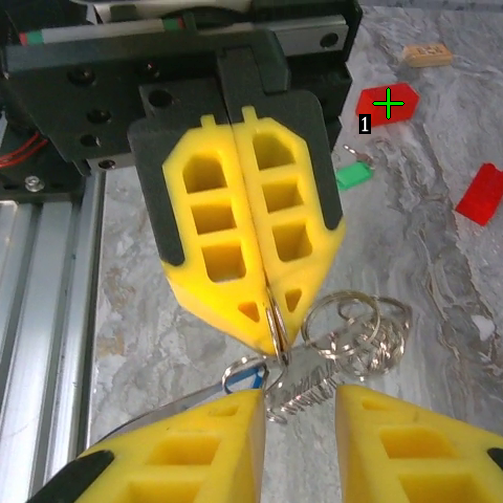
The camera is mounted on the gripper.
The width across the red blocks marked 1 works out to 4.0 centimetres.
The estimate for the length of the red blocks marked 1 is 7.0 centimetres.
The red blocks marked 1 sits 43.2 centimetres from the camera.
